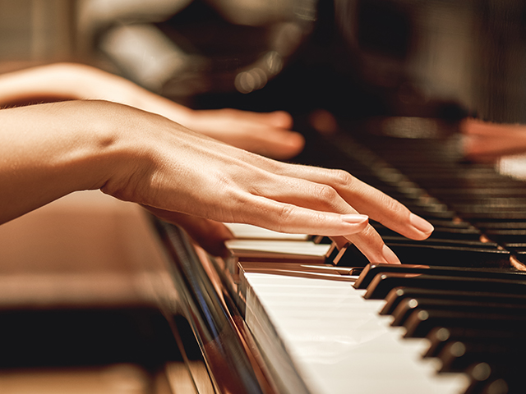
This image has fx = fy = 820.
Measured end to end, the black piano key near (435,271) is approximately 0.076m.
The camera is separated from the black piano key near (435,271) by 0.383m.
